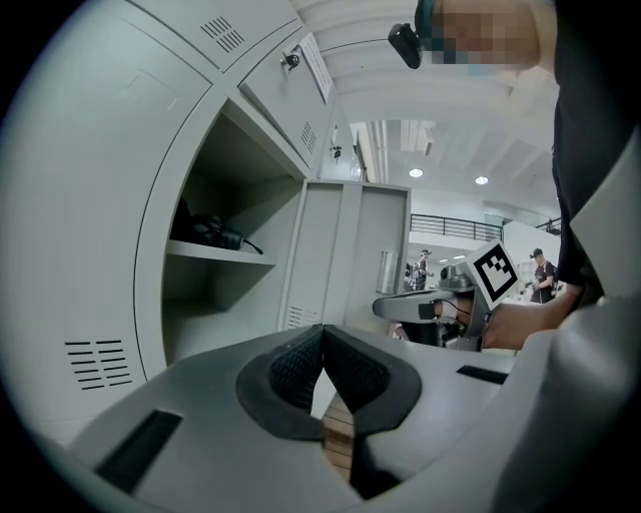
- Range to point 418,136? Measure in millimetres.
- Approx. 2491 mm.
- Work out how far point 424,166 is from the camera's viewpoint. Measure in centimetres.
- Approx. 327.4 cm.
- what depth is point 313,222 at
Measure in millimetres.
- Approx. 354 mm.
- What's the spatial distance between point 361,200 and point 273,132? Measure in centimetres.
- Approx. 22.8 cm.
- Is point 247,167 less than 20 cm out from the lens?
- No.
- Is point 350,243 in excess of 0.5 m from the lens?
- No.
